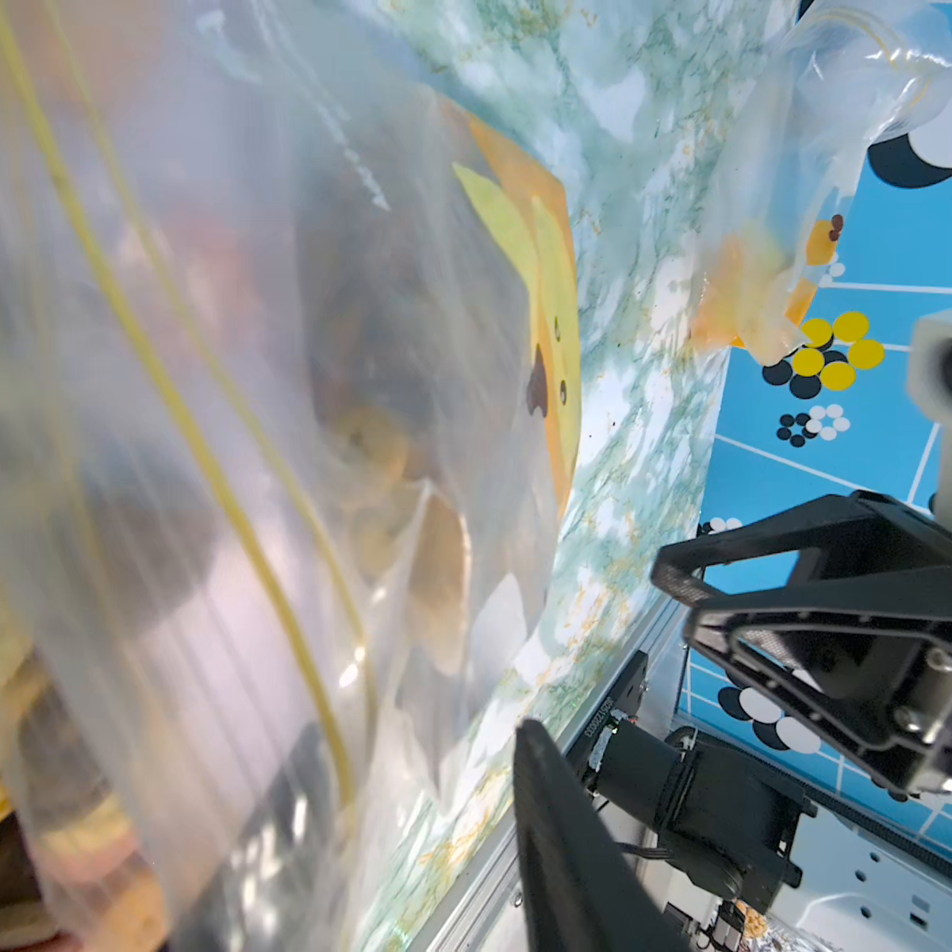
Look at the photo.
Would moving the gripper 60 cm in its pointing direction leave it still before the ziploc bag located at (862, 74)?
Answer: no
left or right to line up w/ the ziploc bag located at (862, 74)?
Answer: right
wrist camera vertical offset from the gripper's centerline to the ziploc bag located at (862, 74)
Use centimeters. Positive means up.
Answer: 13.1
